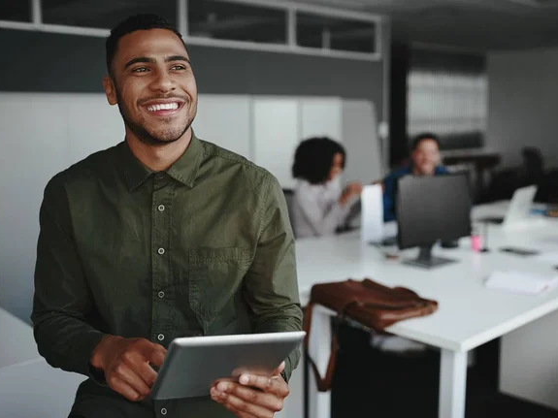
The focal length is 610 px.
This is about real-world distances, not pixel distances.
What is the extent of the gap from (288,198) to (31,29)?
2466 millimetres

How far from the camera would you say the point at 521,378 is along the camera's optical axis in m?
3.42

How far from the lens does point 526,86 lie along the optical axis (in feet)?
40.2

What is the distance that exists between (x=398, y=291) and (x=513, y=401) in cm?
139

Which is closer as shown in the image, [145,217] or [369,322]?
[145,217]

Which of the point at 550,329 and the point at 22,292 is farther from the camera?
the point at 22,292

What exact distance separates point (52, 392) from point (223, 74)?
4488 millimetres

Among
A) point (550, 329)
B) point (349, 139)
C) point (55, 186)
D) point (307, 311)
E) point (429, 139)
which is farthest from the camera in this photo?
point (349, 139)

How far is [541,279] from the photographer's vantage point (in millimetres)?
2778

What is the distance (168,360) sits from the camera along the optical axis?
1.21 m

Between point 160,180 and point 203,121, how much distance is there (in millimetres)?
4184

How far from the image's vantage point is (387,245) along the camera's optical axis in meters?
3.66

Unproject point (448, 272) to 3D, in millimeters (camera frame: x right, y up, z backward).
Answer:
(850, -316, -3059)

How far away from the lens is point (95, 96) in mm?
5133

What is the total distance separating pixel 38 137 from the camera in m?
4.56

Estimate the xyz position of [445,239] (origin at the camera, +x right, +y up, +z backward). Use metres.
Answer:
(0.86, -0.16, -3.15)

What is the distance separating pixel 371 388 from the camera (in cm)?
357

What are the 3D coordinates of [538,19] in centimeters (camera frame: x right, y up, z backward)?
(340, 248, -801)

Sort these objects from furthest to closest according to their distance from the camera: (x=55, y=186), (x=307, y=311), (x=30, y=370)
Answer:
(x=307, y=311), (x=30, y=370), (x=55, y=186)

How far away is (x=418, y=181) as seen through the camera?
305 centimetres

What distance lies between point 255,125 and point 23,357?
429cm

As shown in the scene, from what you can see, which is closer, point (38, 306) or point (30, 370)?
point (38, 306)

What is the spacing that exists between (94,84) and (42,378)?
139 inches
